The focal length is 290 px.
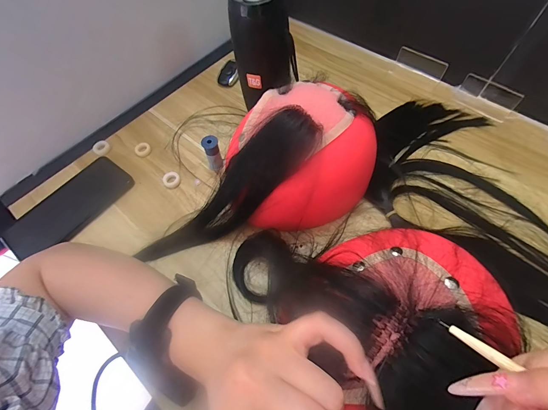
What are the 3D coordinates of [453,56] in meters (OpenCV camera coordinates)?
(0.347, -0.289, 0.560)

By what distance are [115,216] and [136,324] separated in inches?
7.81

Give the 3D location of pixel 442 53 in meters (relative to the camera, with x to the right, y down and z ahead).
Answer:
(0.327, -0.296, 0.560)

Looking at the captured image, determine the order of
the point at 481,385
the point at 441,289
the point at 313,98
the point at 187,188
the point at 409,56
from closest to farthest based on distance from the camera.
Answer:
the point at 481,385 < the point at 441,289 < the point at 313,98 < the point at 187,188 < the point at 409,56

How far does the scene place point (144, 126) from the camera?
0.454 metres

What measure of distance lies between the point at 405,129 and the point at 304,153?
0.238 m

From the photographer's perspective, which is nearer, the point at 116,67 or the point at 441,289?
the point at 441,289

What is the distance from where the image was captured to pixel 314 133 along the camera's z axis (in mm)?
276

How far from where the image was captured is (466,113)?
1.479ft

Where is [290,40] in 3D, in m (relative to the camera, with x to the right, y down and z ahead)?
(0.018, -0.193, 0.328)

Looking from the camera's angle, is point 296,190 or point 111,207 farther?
point 111,207

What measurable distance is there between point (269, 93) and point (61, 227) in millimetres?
353

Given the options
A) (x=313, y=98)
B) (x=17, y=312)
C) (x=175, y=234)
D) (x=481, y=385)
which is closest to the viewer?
(x=481, y=385)

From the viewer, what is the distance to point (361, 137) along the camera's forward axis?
0.300 meters

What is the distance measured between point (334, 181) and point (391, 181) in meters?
0.132

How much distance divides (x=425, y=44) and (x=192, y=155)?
0.495 metres

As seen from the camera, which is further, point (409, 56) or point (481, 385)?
point (409, 56)

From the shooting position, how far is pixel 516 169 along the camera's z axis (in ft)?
1.310

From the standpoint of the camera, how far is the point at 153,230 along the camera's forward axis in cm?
36.5

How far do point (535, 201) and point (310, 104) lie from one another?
1.053 feet

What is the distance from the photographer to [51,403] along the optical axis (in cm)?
21.5

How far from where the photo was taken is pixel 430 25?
539mm

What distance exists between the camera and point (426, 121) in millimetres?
442
